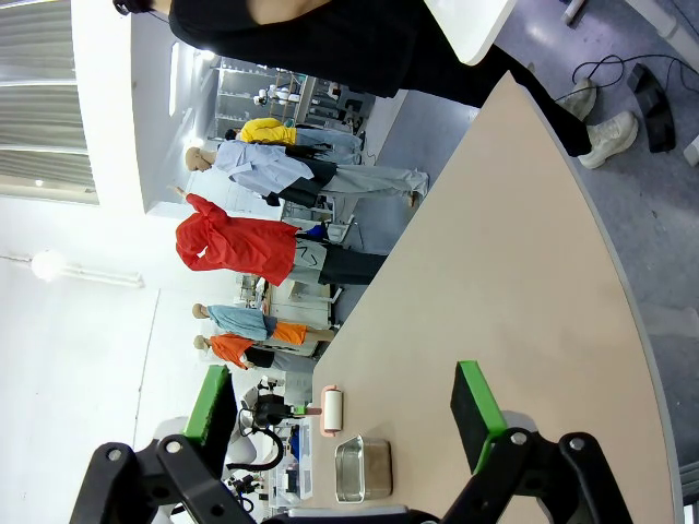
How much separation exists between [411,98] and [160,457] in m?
3.645

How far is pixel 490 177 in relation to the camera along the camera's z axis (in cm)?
48.9

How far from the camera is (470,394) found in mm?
116

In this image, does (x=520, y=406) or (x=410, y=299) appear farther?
(x=410, y=299)

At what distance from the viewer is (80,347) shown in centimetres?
445.0

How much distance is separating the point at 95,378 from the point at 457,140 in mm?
5080

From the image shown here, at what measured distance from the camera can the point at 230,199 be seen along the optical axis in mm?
5108

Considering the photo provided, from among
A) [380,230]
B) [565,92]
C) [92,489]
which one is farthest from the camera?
[380,230]

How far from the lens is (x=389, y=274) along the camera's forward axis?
2.608ft

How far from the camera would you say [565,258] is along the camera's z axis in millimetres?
346

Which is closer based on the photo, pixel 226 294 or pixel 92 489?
pixel 92 489

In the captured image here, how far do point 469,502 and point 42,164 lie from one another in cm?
579.4

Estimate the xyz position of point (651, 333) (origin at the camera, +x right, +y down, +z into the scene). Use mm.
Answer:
(914, 197, 943)

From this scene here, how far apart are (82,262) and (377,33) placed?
5703 mm

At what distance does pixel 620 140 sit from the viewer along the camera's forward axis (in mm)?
1081

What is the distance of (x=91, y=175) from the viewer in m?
4.248

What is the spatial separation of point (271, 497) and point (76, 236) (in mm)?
4416

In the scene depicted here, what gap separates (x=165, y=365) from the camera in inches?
193.57

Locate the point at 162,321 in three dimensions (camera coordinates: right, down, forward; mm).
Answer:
(-2691, 755, 5184)

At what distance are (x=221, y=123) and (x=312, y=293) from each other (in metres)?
3.270

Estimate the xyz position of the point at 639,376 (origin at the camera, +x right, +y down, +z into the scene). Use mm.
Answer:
(224, 83, 241)

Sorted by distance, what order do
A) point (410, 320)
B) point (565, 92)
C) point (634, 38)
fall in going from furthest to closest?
point (565, 92) > point (634, 38) > point (410, 320)

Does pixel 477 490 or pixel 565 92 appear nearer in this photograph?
pixel 477 490
